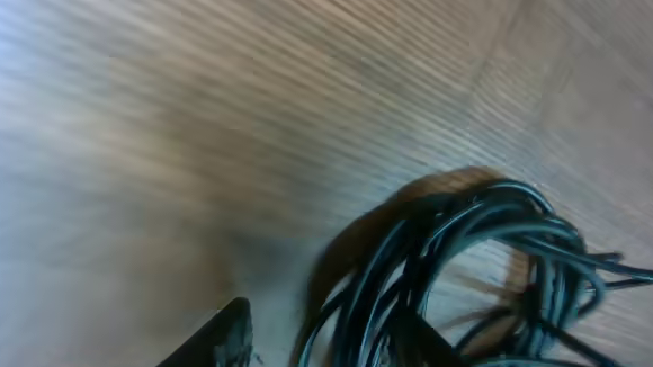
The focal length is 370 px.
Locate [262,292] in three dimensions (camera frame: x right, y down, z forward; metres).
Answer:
(-0.019, 0.032, 0.108)

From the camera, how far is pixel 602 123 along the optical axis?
0.152 meters

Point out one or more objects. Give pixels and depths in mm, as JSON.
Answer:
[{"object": "coil", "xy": [477, 256], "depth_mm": 140}]

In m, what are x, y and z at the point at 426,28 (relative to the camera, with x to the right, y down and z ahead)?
(0.029, -0.045, 0.108)

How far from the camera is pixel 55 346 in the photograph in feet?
0.290

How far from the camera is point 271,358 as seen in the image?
11.5cm

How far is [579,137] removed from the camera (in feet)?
0.487

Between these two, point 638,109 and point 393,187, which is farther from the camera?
point 638,109

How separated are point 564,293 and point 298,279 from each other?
127 mm

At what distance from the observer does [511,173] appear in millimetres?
138

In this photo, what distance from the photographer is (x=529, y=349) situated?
163mm

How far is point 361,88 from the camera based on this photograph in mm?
104

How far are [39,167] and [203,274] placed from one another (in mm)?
45

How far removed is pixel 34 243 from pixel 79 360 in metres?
0.033

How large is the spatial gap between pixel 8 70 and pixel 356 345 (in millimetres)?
113

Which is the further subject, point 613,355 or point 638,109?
point 613,355

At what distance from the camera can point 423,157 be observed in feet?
0.390
